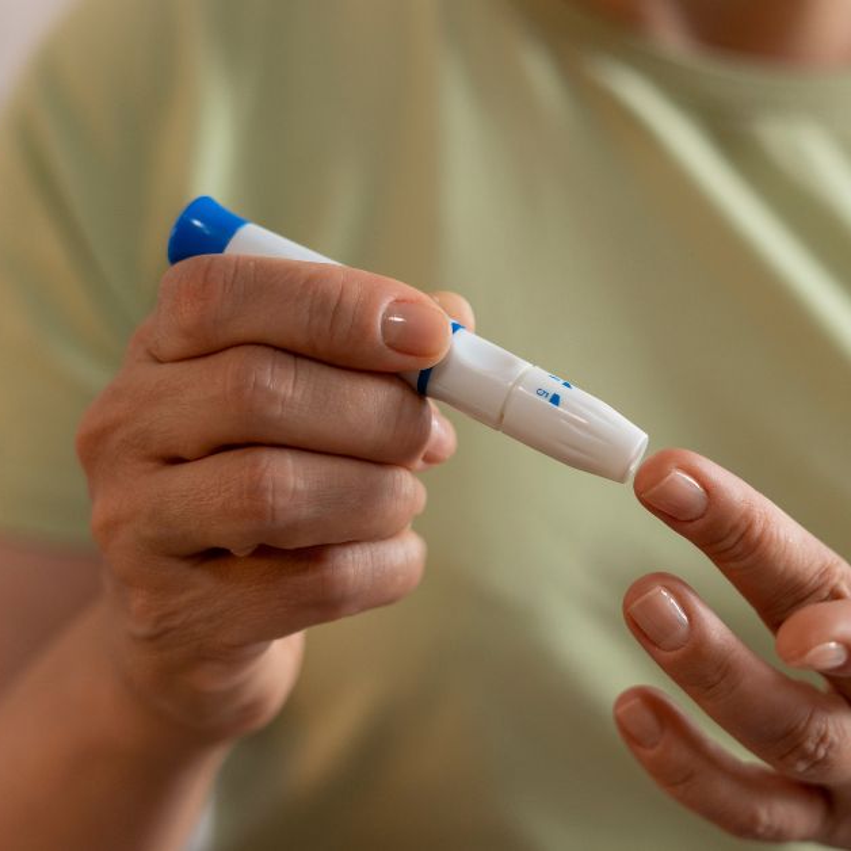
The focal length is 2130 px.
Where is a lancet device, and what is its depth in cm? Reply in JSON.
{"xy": [460, 370], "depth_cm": 41.8}
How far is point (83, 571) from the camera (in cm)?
55.8
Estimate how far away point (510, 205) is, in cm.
55.2
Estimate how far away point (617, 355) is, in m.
0.546
